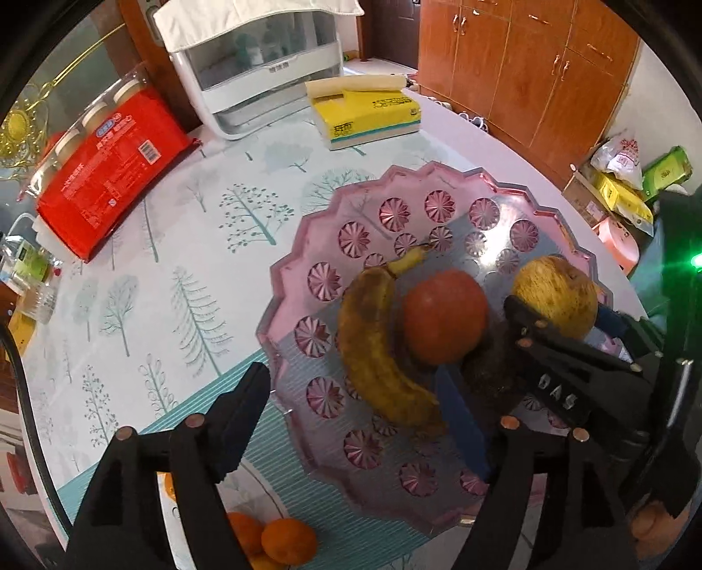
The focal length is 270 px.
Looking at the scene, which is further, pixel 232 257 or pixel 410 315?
pixel 232 257

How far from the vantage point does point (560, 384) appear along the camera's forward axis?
0.081 meters

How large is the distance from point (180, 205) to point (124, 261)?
121 millimetres

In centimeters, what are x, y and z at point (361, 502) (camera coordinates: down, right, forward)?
(11.3, 0.7, 11.7)

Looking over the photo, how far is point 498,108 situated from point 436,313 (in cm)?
183.1

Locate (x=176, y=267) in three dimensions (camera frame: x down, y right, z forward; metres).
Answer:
(-0.036, -0.206, 0.275)

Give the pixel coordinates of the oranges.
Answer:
(281, 542)

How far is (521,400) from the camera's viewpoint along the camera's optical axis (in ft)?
0.514

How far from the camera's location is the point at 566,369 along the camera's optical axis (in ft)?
0.272

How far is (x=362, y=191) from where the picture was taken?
0.205m

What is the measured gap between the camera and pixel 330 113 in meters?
0.287

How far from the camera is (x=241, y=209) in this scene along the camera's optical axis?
297mm

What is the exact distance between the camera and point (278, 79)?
0.292 metres

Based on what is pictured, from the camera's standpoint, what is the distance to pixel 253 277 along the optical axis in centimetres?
25.9

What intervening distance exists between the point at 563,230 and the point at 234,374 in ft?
1.062

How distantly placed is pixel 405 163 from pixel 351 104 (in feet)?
0.349

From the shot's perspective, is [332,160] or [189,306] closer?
[189,306]

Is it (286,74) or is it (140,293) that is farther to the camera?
(286,74)
